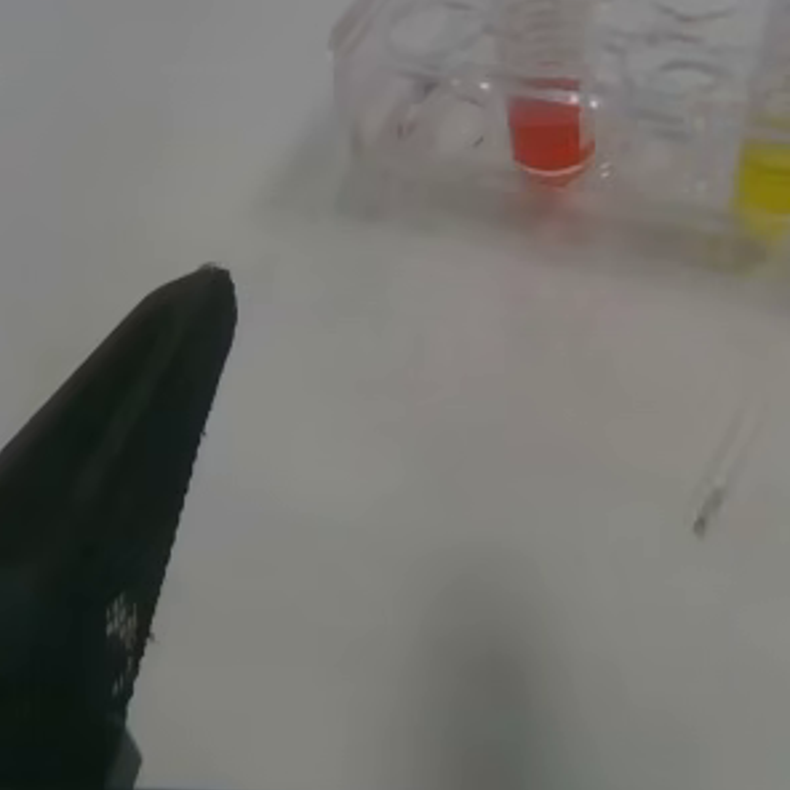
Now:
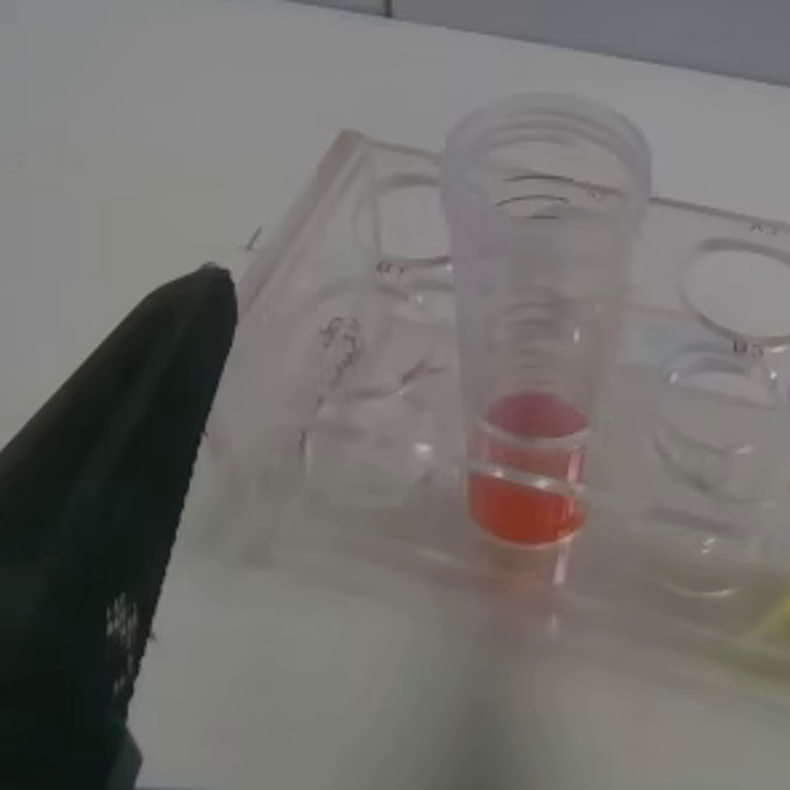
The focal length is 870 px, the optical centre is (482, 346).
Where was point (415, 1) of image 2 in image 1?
out of view
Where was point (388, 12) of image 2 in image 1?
out of view
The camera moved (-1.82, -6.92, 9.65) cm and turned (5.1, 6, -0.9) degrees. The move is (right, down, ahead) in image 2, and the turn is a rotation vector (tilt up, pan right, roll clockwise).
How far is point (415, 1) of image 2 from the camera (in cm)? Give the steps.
Match in image 1: out of view, so can't triangulate
Depth ~ 38.4 cm
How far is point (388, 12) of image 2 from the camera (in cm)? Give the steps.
Match in image 1: out of view, so can't triangulate
Depth ~ 39.4 cm
